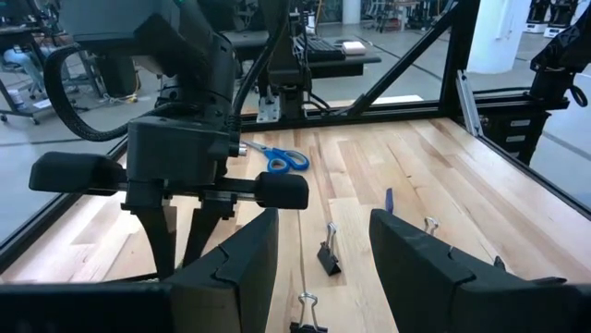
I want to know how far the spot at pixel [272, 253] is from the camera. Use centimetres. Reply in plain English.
Relative to the camera, the spot at pixel [272, 253] sits at a depth of 9.0 cm.

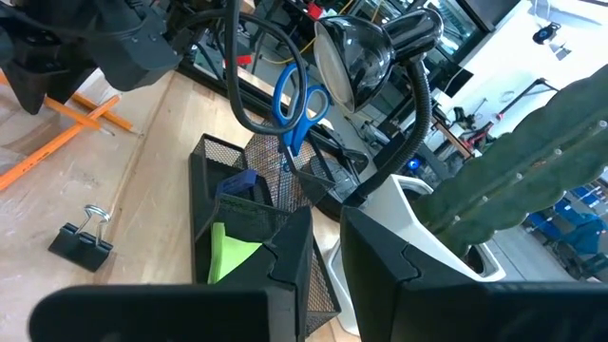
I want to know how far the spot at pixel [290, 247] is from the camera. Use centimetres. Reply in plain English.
Relative to the camera, the spot at pixel [290, 247] sits at a depth of 7.3 cm.

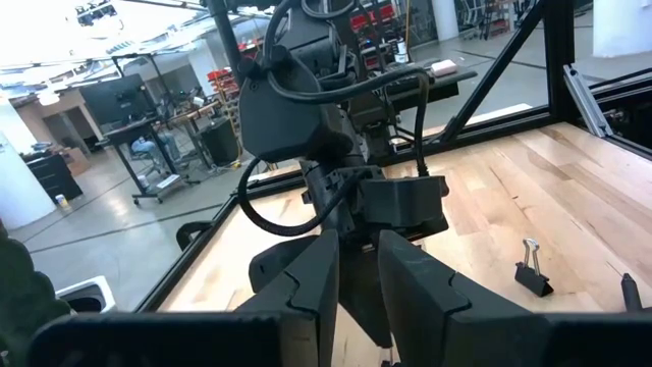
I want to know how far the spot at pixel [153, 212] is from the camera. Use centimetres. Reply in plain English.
Relative to the camera, the spot at pixel [153, 212] sits at a depth of 344.2 cm.

